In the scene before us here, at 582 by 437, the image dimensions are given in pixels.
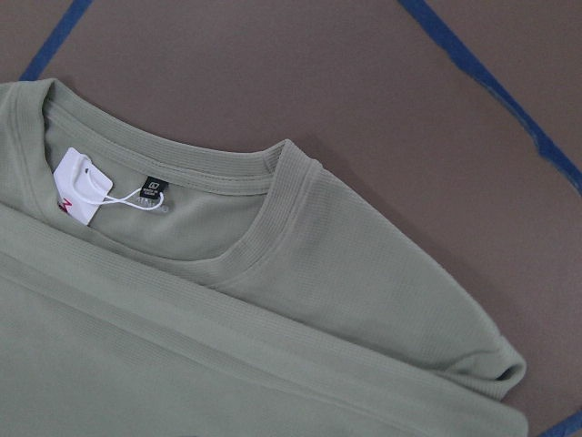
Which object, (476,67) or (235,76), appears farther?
(235,76)

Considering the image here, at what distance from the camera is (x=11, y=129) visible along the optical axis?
28.6 centimetres

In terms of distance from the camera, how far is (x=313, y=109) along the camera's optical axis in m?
0.249

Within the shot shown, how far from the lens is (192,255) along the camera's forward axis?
27.9 centimetres

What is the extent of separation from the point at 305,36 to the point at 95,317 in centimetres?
24.0

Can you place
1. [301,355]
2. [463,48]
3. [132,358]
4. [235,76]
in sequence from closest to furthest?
1. [463,48]
2. [235,76]
3. [301,355]
4. [132,358]

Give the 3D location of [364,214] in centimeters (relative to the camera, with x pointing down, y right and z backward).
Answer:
(-0.2, 4.4, -25.4)

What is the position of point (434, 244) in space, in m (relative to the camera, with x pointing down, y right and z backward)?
(0.016, 0.084, -0.250)

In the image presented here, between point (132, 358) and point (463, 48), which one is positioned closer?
point (463, 48)

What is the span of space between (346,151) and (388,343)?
124mm

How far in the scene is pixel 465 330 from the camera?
255 mm

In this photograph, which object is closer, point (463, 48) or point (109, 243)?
point (463, 48)

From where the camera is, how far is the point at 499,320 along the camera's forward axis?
250 millimetres

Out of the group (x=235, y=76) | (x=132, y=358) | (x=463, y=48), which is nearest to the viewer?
(x=463, y=48)

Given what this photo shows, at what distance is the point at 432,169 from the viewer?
242 millimetres

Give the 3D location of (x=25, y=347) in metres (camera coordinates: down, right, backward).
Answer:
(0.100, -0.205, -0.322)

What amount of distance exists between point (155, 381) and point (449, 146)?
0.256 meters

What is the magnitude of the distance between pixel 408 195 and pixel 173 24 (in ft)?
0.574

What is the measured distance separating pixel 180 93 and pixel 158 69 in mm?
20

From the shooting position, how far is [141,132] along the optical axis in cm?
27.1

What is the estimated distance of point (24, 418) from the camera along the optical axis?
336 millimetres

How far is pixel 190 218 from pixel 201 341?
3.41 inches

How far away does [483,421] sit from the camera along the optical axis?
262mm
